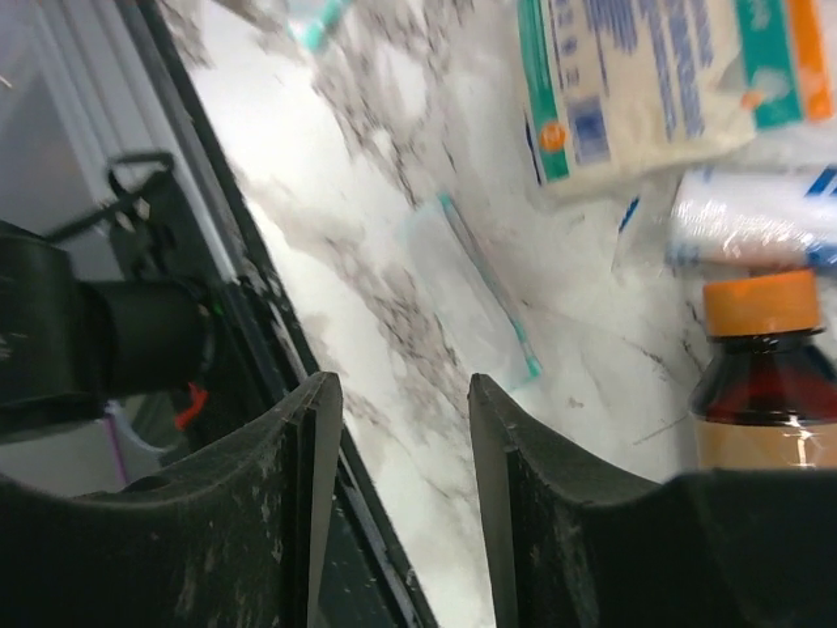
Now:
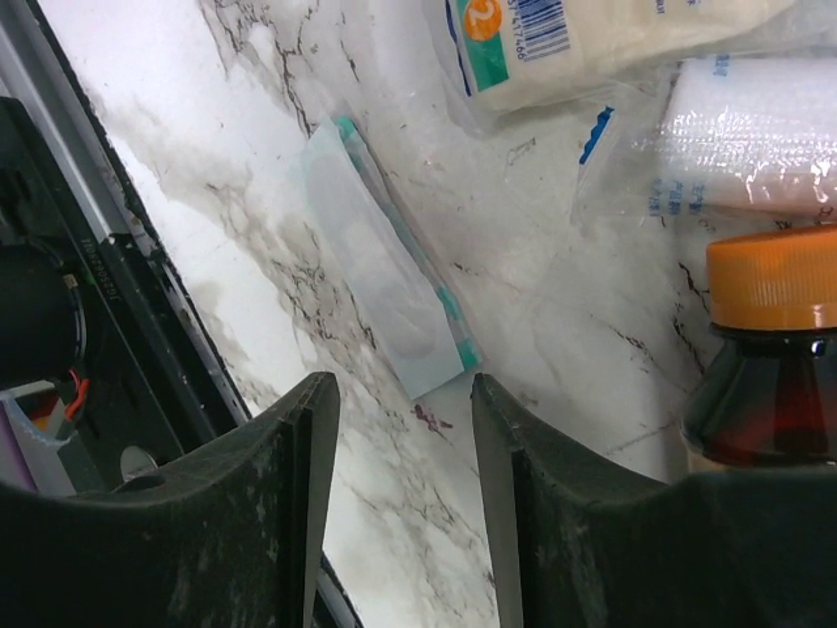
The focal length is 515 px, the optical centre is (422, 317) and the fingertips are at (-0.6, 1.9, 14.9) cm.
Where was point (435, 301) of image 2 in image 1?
[508, 328]
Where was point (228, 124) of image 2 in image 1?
[349, 196]
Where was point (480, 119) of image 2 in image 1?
[547, 201]
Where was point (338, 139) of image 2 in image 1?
[439, 209]
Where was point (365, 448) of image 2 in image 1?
[442, 445]
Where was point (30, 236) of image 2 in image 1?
[174, 275]
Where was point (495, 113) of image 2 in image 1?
[558, 197]
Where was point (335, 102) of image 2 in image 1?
[436, 185]
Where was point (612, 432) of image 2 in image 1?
[640, 427]
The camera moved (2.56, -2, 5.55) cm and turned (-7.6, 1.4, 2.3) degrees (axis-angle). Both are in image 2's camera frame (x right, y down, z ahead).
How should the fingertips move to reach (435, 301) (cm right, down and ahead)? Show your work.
Same point in image 1: (508, 328)
Lens distortion: small
Without the rotation = (508, 328) rotated by (7.6, -1.4, -2.3) degrees = (495, 256)
Parallax in x = 495 − 435 = 60 px
Pixels from centre = 495 − 422 = 73 px
Depth = (focal length × move right − pixels from centre × move ahead) / parallax = (515 × 2.56 − 73 × 5.55) / 60 = (1318.4 − 405.15) / 60 = 913.25 / 60 = 15.2 cm
Right of the camera = (x − centre x) × depth / focal length = (435 − 422) × 15.2 / 515 = 0.4 cm
Down from the camera = (y − centre y) × depth / focal length = (301 − 317) × 15.2 / 515 = -0.5 cm
From the fingertips = (right, down, depth) − fingertips = (0.4, -0.5, 15.2) − (-0.6, 1.9, 14.9) = (1.0, -2.4, 0.3) cm
Is that point where the fingertips would close? no
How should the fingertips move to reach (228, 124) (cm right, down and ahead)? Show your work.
Same point in image 1: (349, 196)
Lens distortion: small
Without the rotation = (349, 196) rotated by (7.6, -1.4, -2.3) degrees = (326, 124)
Parallax in x = 326 − 228 = 98 px
Pixels from centre = 326 − 422 = -96 px
Depth = (focal length × move right − pixels from centre × move ahead) / parallax = (515 × 2.56 − (-96) × 5.55) / 98 = (1318.4 − (-532.8)) / 98 = 1851.2 / 98 = 18.9 cm
Right of the camera = (x − centre x) × depth / focal length = (228 − 422) × 18.9 / 515 = -7.1 cm
Down from the camera = (y − centre y) × depth / focal length = (124 − 317) × 18.9 / 515 = -7.1 cm
From the fingertips = (right, down, depth) − fingertips = (-7.1, -7.1, 18.9) − (-0.6, 1.9, 14.9) = (-6.5, -9.0, 4.0) cm
Is that point where the fingertips would close? no
